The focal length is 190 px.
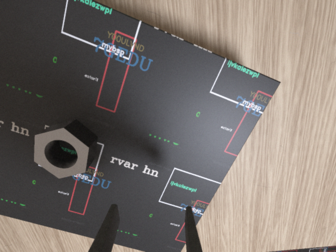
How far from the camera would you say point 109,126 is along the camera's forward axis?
12.8 centimetres

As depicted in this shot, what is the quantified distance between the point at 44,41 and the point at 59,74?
19mm

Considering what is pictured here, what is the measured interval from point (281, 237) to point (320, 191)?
0.08 m

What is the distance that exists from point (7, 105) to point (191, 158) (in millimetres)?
129

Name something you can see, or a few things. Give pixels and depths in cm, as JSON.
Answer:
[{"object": "box", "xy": [135, 111], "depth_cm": 12.4}, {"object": "nut", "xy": [58, 156], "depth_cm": 12.6}]

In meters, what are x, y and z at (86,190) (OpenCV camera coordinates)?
(-0.064, 0.051, 0.146)

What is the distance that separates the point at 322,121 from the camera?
180 mm

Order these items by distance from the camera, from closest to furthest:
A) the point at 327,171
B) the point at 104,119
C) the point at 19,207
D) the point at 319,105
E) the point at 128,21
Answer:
the point at 128,21 → the point at 104,119 → the point at 19,207 → the point at 319,105 → the point at 327,171

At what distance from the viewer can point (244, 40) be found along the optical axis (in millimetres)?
154

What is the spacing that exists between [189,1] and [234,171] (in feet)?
0.54

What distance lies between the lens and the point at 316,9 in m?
0.15

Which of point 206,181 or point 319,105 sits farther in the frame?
point 319,105

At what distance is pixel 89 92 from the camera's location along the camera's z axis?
4.71 inches

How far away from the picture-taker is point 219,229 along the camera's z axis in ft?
0.75

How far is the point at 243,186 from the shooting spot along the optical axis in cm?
20.6

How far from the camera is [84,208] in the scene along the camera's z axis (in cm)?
15.3

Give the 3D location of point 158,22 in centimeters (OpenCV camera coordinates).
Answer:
(-0.8, -8.3, 14.9)

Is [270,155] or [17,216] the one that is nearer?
[17,216]
